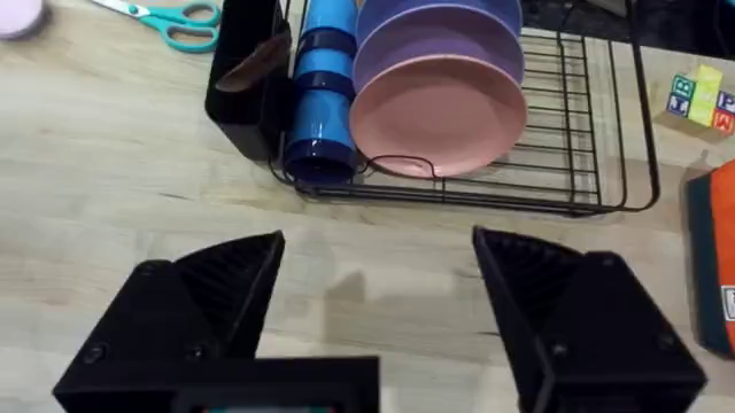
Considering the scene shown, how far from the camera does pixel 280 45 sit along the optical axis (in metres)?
0.294

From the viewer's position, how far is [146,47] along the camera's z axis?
54.6 cm

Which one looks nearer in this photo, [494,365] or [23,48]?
[494,365]

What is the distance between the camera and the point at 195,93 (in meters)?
0.532

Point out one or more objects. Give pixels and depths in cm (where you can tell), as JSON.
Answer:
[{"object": "black utensil holder", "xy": [240, 98]}, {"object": "blue cup", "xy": [322, 103], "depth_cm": 44.0}, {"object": "rack", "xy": [574, 172], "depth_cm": 53.9}]

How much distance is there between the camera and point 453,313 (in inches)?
18.70

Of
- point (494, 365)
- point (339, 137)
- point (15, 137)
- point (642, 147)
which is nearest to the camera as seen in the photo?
point (339, 137)

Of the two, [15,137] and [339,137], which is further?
[15,137]

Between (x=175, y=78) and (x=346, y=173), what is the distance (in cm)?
26.5

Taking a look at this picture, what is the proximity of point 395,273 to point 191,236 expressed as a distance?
23.7cm

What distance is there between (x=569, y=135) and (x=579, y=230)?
0.419ft

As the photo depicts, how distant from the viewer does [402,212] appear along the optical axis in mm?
505

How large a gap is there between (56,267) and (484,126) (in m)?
0.489

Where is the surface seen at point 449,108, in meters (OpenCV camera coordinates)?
(0.079, -0.095, 0.430)

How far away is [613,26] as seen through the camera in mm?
1776

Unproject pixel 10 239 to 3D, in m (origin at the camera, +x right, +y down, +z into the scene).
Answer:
(-0.399, 0.043, 0.462)

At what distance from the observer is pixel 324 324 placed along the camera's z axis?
0.461 meters

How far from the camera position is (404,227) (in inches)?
19.70
